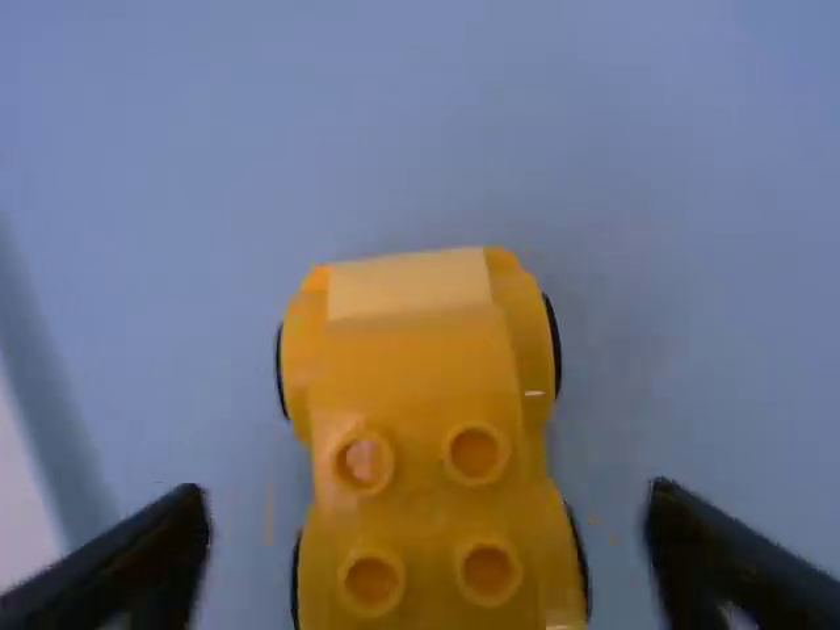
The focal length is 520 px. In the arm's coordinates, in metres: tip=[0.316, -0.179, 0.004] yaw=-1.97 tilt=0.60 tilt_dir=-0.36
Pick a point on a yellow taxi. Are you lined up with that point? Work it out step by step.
Yellow taxi: pixel (412, 382)
Going straight down, the gripper lands at: (425, 509)
Offset right in the picture ≈ -0.001 m
Offset up in the picture ≈ 0.023 m
Picture right, in the arm's axes = (cos(yaw), sin(yaw)) = (cos(-1.97), sin(-1.97)) = (-0.389, -0.921)
Picture up, in the arm's axes = (-sin(yaw), cos(yaw)) = (0.921, -0.389)
Move = offset right × picture right + offset up × picture up = -0.001 × (-0.389, -0.921) + 0.023 × (0.921, -0.389) = (0.022, -0.008) m
Goal = tip + move = (0.316, -0.179) + (0.022, -0.008) = (0.338, -0.187) m
Length of the move = √(0.022² + (-0.008)²) = 0.023 m
Lined up (within 0.02 m)? 0.023 ≥ 0.02, so no
